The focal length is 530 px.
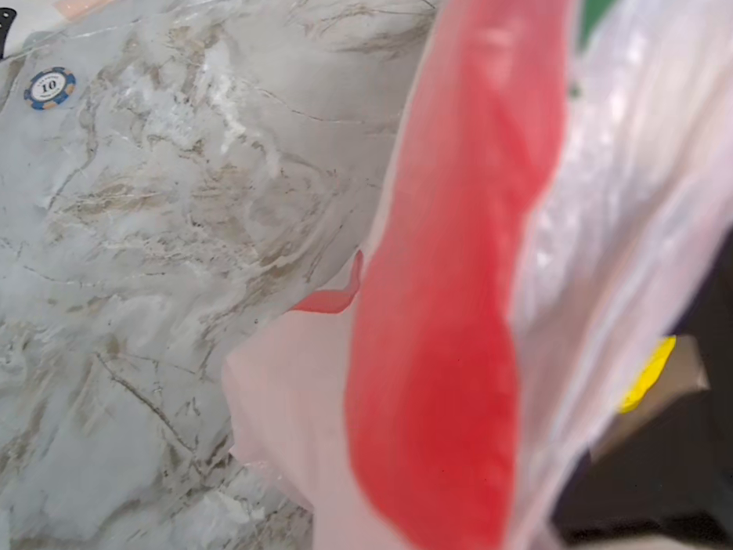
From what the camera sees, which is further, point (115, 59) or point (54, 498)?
point (115, 59)

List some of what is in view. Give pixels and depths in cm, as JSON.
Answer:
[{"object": "small poker chip", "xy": [50, 88], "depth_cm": 44.6}]

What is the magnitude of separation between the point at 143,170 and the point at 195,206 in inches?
2.15

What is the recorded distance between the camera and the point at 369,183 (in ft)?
1.161

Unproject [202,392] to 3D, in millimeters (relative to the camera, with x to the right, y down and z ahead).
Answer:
(-92, 62, 323)

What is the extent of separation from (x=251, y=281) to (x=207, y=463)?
0.327 feet

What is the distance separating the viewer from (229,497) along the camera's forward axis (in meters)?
0.297

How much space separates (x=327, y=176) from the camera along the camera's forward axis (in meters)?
0.363

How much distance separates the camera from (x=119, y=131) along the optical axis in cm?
41.6

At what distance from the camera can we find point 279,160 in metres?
0.376

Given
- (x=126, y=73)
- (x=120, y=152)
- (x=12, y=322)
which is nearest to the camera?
(x=12, y=322)

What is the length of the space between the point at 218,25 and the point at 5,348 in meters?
0.268

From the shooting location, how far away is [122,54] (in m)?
0.450

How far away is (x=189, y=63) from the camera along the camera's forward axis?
43.1cm

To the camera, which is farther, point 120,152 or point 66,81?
point 66,81

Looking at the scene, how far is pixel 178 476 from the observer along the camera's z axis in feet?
1.010

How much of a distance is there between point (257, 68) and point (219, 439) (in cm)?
25.8

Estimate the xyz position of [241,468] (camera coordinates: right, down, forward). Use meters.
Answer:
(-0.065, 0.096, 0.302)
